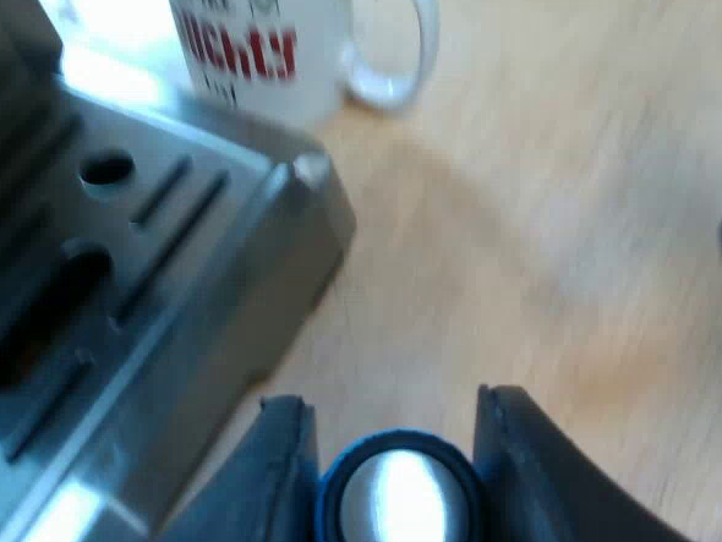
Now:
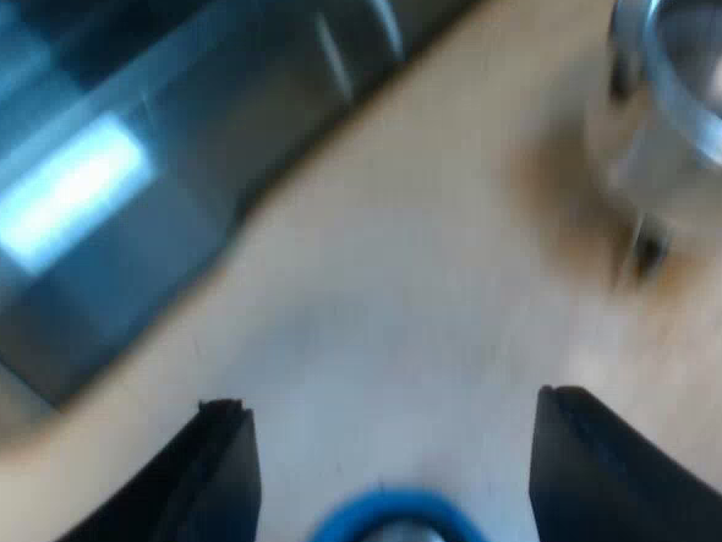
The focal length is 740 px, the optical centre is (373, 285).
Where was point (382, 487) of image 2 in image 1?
out of view
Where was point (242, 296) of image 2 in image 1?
out of view
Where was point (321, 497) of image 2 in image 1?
out of view
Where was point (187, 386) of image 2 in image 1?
out of view
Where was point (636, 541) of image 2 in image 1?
on the gripper
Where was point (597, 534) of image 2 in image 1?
on the gripper
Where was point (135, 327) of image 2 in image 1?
out of view
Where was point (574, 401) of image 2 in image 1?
on the gripper
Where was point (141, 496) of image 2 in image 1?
on the gripper
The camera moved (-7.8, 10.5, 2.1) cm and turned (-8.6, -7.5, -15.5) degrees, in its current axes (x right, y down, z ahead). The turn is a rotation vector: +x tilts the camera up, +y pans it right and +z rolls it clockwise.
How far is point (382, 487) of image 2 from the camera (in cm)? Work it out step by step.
Same point in image 1: out of view, so can't triangulate
Depth ≈ 18.8 cm
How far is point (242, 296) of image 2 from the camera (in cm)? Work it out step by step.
Same point in image 1: out of view, so can't triangulate
Depth ≈ 20.8 cm
